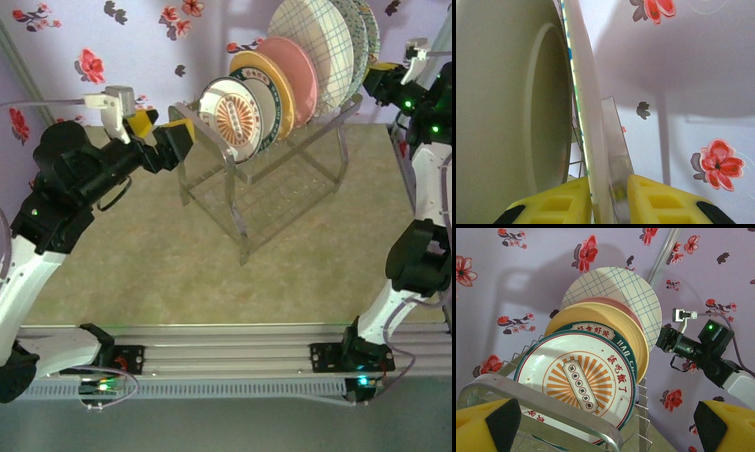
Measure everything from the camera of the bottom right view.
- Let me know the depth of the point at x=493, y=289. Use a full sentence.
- Relative to the camera, the point at x=493, y=289 sits at a depth of 48.4 centimeters.
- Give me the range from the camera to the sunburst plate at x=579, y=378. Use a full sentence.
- From the lens, the sunburst plate at x=579, y=378 is about 28.2 centimeters away.
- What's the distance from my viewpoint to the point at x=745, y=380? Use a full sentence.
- Along the camera's viewing axis, the point at x=745, y=380 is 40.2 centimeters out.
